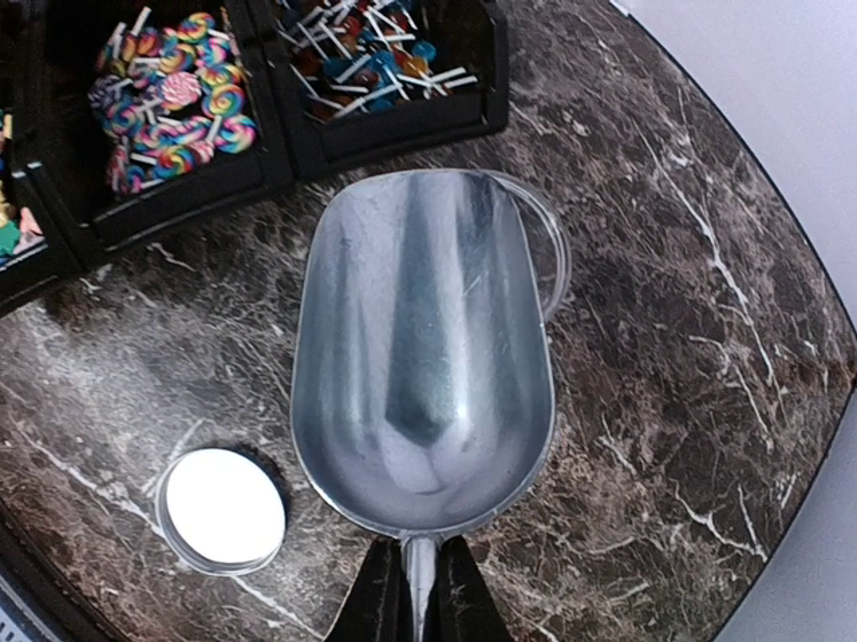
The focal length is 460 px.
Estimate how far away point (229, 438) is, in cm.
27.0
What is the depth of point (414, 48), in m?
0.25
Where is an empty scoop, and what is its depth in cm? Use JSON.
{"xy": [422, 361], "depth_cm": 12.2}
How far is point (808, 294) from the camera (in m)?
0.37
